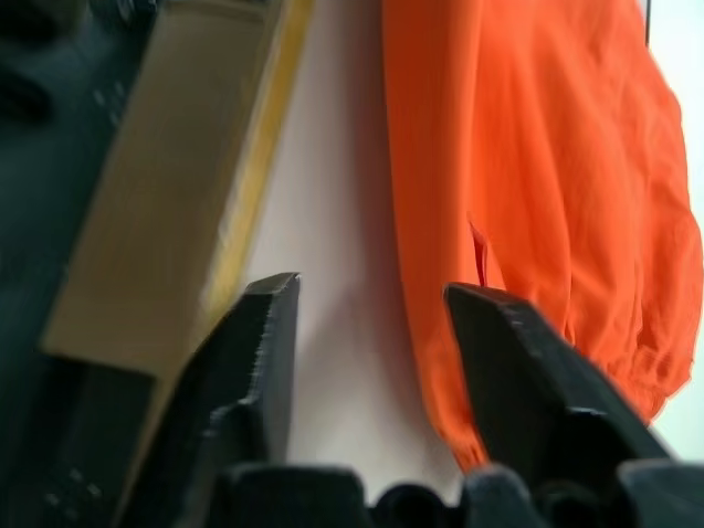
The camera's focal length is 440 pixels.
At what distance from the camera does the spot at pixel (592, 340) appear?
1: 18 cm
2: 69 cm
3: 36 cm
1
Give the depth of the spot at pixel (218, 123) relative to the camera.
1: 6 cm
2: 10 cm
2
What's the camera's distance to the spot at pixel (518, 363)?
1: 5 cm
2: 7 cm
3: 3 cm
2
